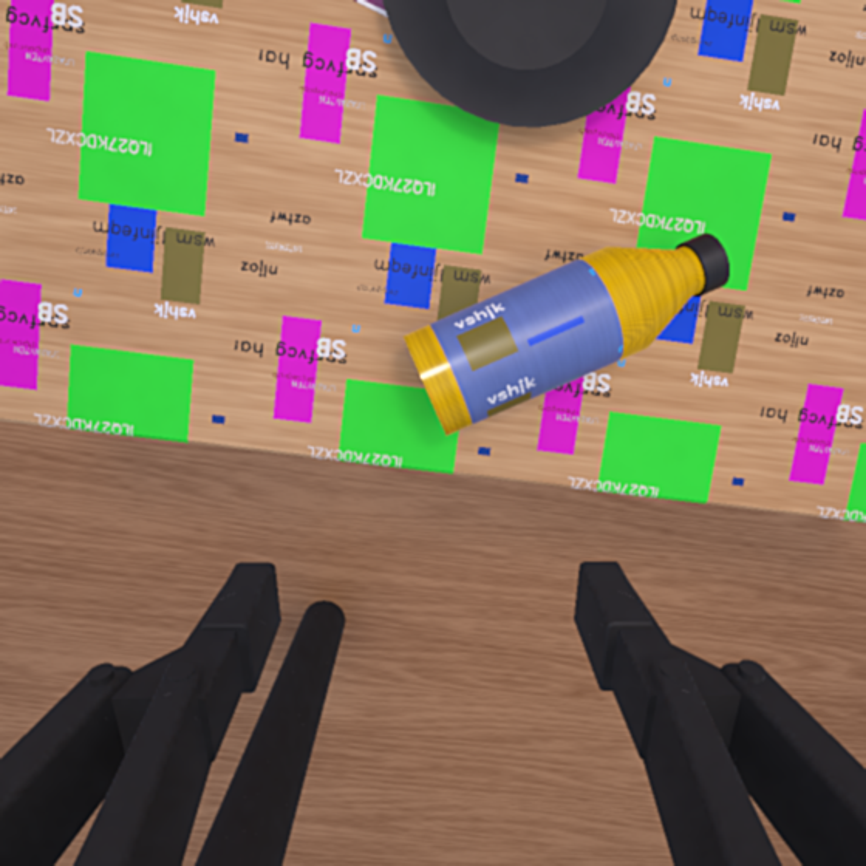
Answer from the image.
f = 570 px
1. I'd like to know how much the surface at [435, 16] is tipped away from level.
25°
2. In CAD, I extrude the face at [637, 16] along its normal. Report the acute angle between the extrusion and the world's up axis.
17°
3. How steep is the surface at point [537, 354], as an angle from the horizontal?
14°
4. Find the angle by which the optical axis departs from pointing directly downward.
7°
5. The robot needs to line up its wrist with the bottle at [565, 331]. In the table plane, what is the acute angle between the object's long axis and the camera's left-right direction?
24°
